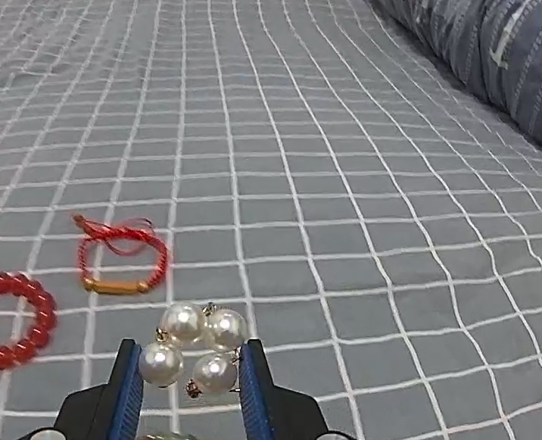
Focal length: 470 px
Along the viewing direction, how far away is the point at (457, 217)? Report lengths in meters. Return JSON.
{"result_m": 0.381}
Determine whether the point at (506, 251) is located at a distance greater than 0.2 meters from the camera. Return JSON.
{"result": true}
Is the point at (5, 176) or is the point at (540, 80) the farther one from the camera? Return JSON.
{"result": "point at (540, 80)"}
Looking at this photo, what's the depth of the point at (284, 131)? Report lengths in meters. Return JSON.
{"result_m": 0.491}
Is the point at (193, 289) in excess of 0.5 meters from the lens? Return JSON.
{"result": false}
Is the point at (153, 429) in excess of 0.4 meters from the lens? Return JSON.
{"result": false}
